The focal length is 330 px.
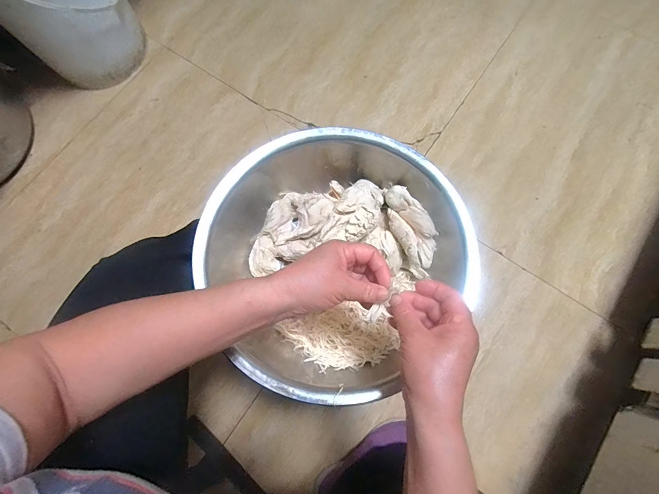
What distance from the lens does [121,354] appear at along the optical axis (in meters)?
0.272

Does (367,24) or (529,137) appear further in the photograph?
(367,24)

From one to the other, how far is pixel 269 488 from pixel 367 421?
0.241 m

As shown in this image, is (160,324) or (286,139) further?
(286,139)

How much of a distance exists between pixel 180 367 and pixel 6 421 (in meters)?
0.116

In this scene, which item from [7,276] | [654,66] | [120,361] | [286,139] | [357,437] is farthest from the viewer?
[654,66]

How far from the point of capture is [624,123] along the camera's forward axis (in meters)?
0.881

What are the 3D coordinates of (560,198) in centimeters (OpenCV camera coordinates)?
(59.3, -12.5, 83.4)

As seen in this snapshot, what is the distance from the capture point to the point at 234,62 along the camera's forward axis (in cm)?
95.1

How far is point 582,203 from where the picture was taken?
82.7 centimetres

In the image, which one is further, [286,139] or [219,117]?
[219,117]

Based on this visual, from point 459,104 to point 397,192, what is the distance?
0.566 meters

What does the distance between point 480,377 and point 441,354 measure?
1.825 ft

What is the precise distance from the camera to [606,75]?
3.013ft

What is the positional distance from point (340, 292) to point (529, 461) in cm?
69.0

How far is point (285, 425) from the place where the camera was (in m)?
0.709

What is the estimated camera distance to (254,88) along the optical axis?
0.928 meters

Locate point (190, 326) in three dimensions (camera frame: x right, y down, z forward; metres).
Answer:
(-0.124, 0.071, 0.291)

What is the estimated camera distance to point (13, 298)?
0.789 meters

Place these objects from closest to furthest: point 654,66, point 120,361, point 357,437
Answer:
point 120,361
point 357,437
point 654,66

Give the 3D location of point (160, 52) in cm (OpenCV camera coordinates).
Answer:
(-50.0, -57.6, 96.1)

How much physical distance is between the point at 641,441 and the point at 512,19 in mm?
1098

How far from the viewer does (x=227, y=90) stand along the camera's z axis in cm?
92.3
